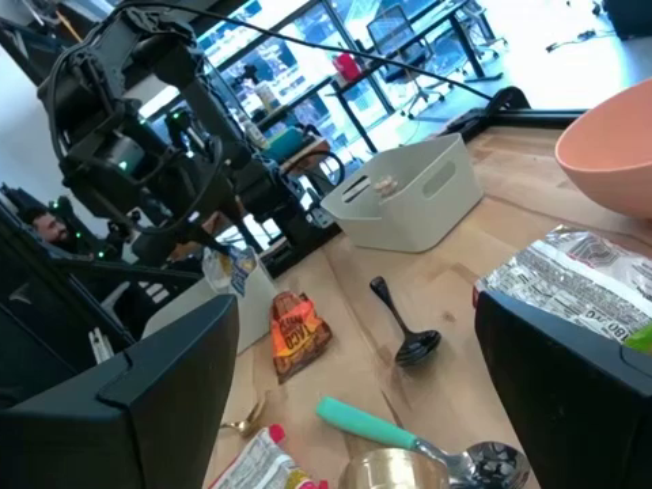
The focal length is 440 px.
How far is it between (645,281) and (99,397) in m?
0.302

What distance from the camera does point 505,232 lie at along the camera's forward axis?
452mm

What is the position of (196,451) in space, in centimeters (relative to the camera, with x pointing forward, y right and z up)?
(8.1, -2.4, -3.8)

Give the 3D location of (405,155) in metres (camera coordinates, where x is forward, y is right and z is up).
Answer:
(0.645, 0.115, 0.129)

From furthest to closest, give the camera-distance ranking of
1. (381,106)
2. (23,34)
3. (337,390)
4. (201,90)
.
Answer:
1. (381,106)
2. (23,34)
3. (201,90)
4. (337,390)

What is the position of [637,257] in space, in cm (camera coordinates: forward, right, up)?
(28.1, 19.9, -0.8)

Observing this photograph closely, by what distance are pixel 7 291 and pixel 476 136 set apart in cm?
362.7

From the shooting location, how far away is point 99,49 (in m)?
0.472

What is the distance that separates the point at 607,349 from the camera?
7.4cm

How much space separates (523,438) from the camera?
0.088 m

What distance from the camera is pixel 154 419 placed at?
6.5cm

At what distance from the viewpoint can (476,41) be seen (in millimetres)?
4208

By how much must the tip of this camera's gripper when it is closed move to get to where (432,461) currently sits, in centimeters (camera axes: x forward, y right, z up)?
(14.2, 5.0, -10.5)

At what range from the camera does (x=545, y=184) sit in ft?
1.588

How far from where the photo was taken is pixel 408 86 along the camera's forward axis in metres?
4.075

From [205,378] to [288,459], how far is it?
27.0 centimetres

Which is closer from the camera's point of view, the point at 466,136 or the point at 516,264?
the point at 516,264

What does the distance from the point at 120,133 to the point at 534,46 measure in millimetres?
4406

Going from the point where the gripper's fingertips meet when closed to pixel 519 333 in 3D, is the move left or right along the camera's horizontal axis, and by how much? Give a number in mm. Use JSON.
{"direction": "right", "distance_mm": 28}

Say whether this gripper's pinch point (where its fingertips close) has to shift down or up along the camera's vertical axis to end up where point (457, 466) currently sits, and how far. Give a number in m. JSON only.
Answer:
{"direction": "down", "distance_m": 0.113}

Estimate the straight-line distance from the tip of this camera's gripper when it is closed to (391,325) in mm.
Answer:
342

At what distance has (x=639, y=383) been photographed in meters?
0.062

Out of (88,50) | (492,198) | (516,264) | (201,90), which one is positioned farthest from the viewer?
(201,90)

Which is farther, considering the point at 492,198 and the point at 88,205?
the point at 492,198

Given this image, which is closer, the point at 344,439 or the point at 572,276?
the point at 572,276

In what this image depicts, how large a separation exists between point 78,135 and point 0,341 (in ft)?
10.873

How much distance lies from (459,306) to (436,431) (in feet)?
0.419
